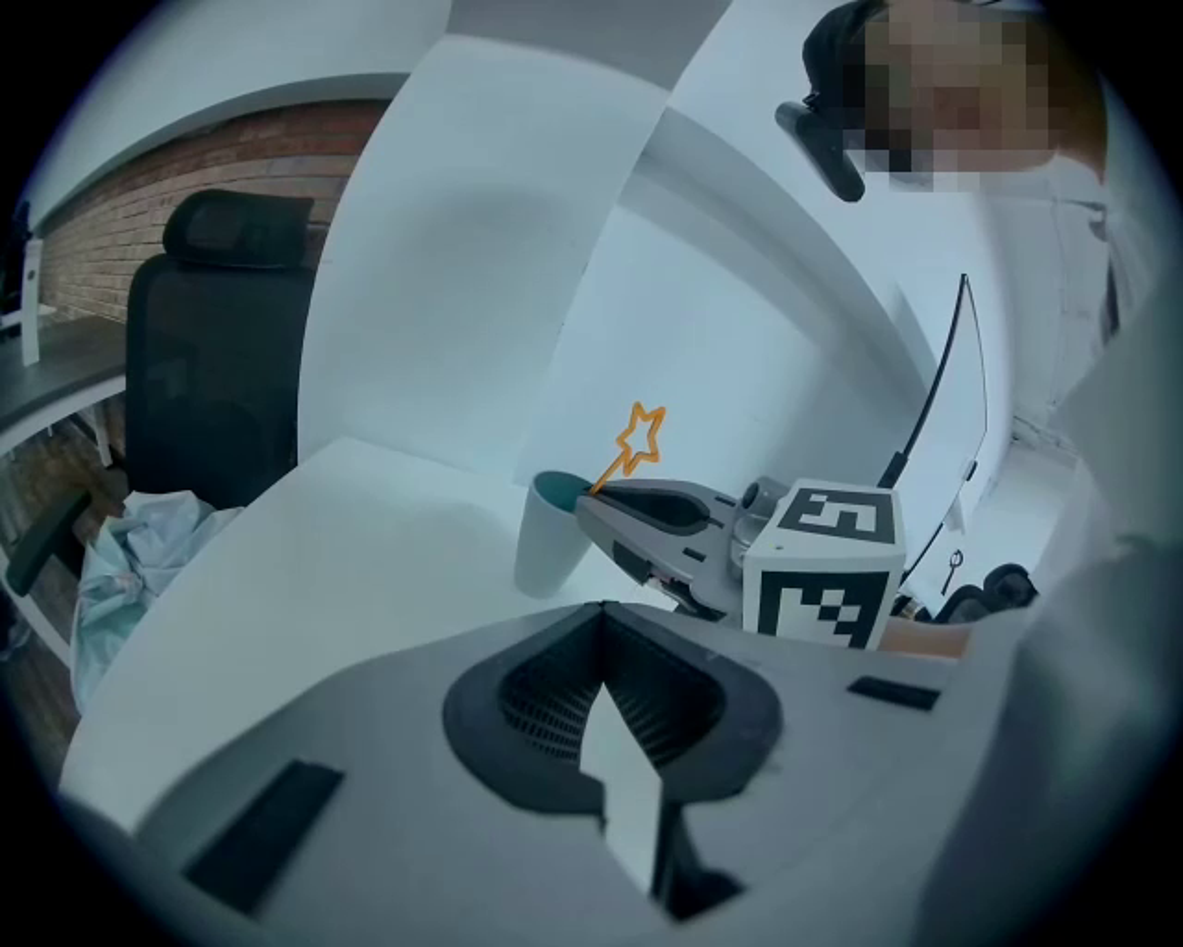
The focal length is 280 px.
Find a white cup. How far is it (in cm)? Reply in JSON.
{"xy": [549, 537], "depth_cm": 24.0}
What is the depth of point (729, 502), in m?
0.19
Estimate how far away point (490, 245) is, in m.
0.30
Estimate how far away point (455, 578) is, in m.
0.26
